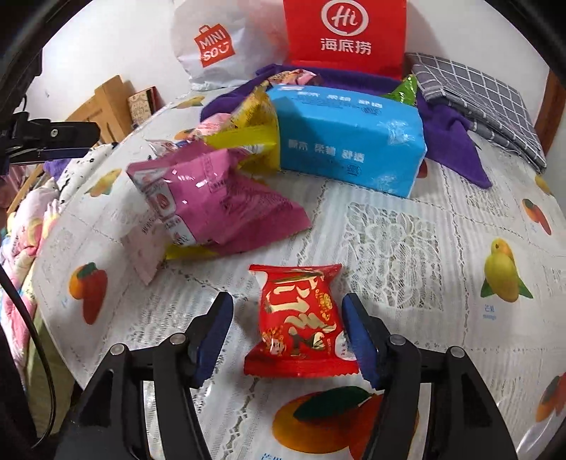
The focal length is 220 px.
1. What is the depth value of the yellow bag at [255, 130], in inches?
~4.9 in
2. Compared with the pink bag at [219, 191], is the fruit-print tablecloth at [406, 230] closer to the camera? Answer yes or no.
no
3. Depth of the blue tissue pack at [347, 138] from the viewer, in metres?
~0.147 m
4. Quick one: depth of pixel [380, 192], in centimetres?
~17.0 cm
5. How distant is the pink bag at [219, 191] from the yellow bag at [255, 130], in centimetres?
~5.1 cm
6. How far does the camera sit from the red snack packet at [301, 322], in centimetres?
~9.3 cm
